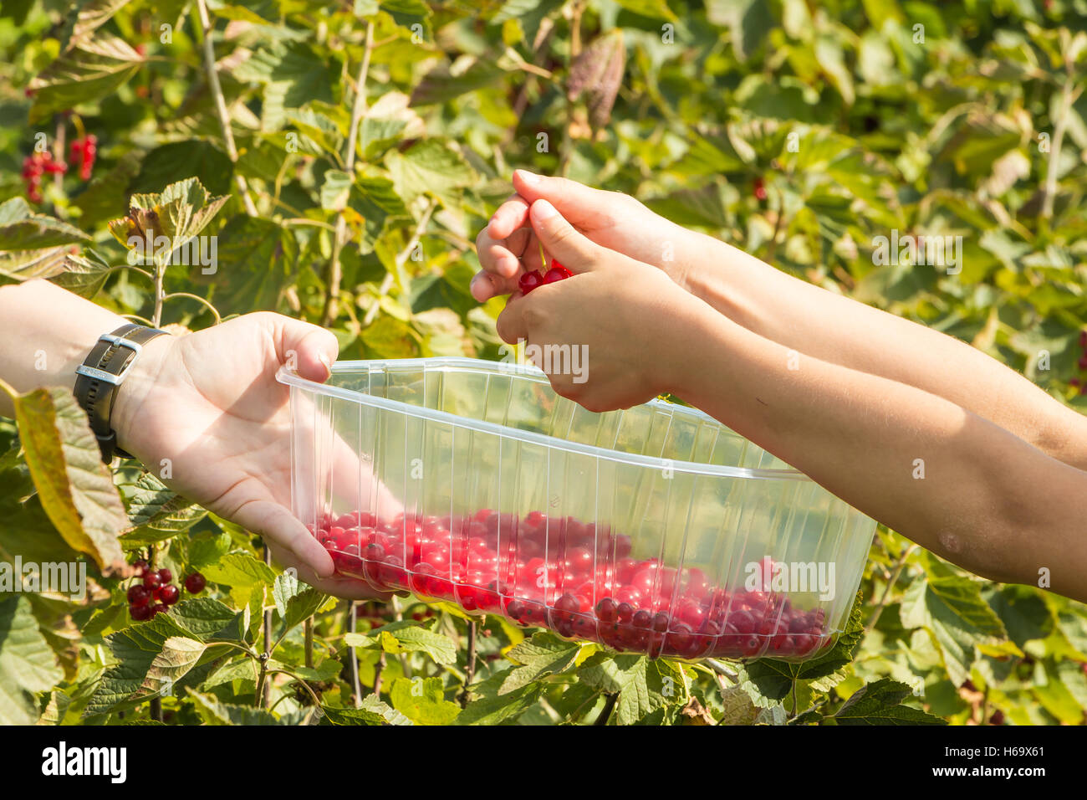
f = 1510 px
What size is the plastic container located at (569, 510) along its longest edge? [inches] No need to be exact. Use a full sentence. The real-world length of the plastic container located at (569, 510) comes to approximately 9 inches.
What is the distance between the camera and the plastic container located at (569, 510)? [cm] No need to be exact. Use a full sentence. Seen from the camera, the plastic container located at (569, 510) lies at a depth of 58 centimeters.
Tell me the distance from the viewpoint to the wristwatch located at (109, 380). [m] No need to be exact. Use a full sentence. Looking through the camera, the wristwatch located at (109, 380) is about 0.60 meters away.
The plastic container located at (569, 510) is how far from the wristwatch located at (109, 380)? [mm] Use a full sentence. From the wristwatch located at (109, 380) to the plastic container located at (569, 510) it is 193 millimeters.
